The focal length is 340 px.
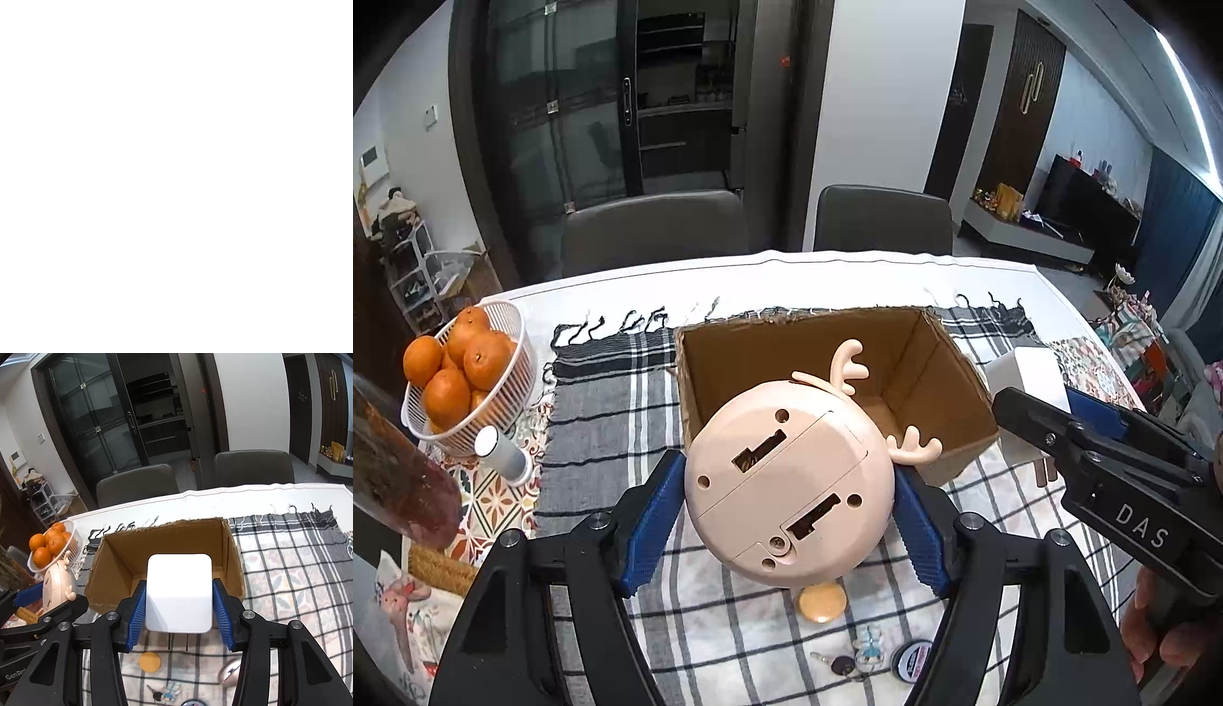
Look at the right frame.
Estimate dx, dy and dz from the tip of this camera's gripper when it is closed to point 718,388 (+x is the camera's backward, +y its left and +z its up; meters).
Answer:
(-0.185, 0.063, 0.015)

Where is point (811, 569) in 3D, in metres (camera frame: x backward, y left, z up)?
(-0.090, -0.008, -0.062)

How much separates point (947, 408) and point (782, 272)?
1.271 feet

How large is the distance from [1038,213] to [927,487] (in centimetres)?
360.8

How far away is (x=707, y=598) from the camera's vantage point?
25.0cm

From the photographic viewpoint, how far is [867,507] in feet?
0.292

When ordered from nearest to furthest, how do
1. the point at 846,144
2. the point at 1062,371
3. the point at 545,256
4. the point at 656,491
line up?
1. the point at 656,491
2. the point at 1062,371
3. the point at 846,144
4. the point at 545,256

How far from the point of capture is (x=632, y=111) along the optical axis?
916mm

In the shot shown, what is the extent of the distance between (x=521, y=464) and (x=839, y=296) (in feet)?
1.721

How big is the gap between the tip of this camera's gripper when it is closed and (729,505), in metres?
0.039

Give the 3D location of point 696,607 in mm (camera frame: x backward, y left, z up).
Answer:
(-242, 81, -219)

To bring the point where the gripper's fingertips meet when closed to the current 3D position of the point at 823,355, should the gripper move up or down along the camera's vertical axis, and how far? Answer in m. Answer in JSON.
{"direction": "up", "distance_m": 0.048}

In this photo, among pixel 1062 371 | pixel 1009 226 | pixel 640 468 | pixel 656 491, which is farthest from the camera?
pixel 1009 226

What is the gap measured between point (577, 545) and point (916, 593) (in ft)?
1.066

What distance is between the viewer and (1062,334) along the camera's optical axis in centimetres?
56.6

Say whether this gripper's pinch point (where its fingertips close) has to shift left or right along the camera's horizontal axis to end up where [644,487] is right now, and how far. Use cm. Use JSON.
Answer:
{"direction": "left", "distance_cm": 4.1}

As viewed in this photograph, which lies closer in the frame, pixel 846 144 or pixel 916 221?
pixel 916 221

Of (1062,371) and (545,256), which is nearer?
(1062,371)

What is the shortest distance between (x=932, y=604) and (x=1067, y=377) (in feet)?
1.630

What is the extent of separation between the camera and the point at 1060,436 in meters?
0.091

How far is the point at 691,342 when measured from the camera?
260 mm

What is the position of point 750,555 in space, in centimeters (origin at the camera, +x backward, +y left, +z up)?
(-9.3, 1.0, -5.8)

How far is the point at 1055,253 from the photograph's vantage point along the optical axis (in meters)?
2.277

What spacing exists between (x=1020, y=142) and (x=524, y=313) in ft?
10.740

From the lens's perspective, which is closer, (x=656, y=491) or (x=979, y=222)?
(x=656, y=491)

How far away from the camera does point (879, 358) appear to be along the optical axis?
13.41 inches

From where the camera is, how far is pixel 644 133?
2.307 m
